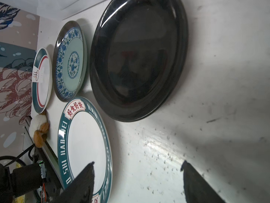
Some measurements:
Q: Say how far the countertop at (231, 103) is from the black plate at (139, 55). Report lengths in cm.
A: My estimate is 10 centimetres.
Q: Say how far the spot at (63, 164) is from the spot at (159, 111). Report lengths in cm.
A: My estimate is 25 centimetres.
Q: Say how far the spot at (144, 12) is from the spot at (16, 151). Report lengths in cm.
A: My estimate is 76 centimetres.
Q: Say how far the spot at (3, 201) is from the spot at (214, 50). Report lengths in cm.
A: My estimate is 46 centimetres.
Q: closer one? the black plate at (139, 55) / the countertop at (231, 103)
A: The countertop is nearer the lens.
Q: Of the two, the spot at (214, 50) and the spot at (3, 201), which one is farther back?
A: The spot at (3, 201) is the more distant one.
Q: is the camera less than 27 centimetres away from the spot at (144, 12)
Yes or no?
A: yes
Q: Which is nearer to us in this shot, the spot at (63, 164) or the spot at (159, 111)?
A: Should be the spot at (159, 111).
